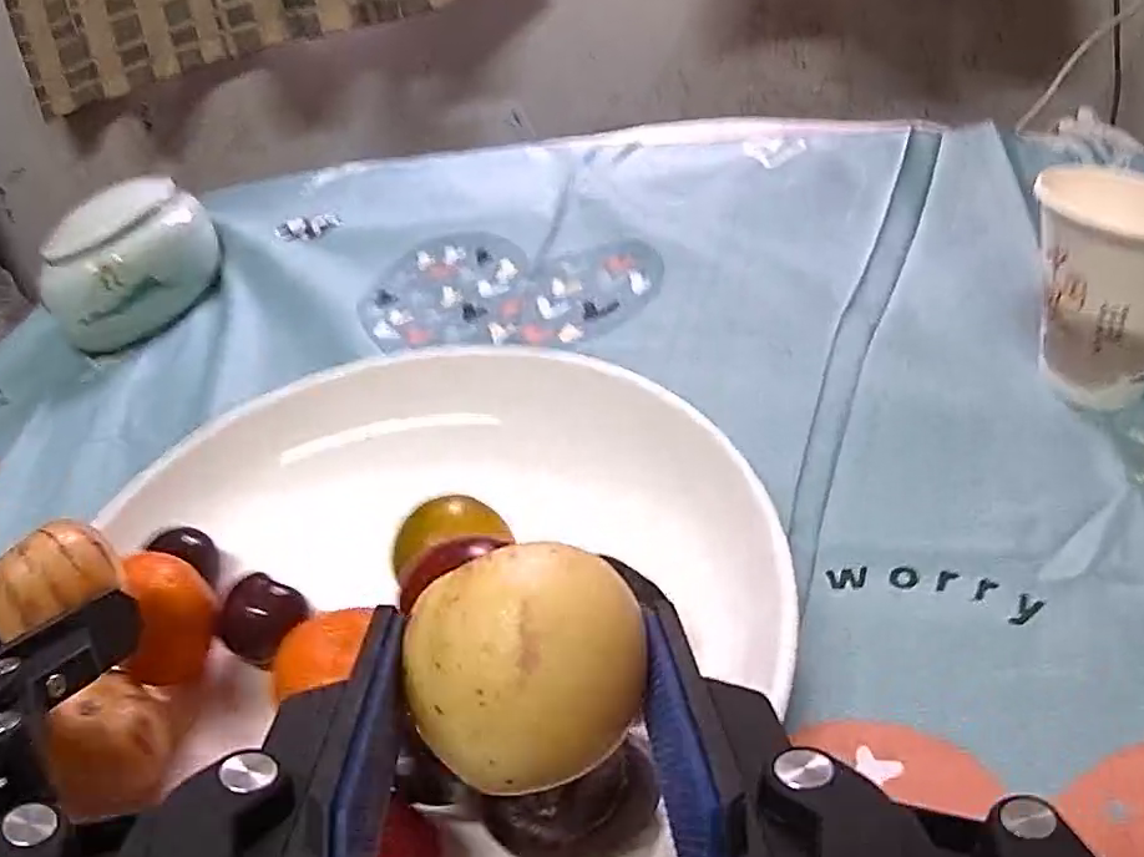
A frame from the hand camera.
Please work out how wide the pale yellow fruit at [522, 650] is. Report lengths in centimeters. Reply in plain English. It's about 3.3 cm across.
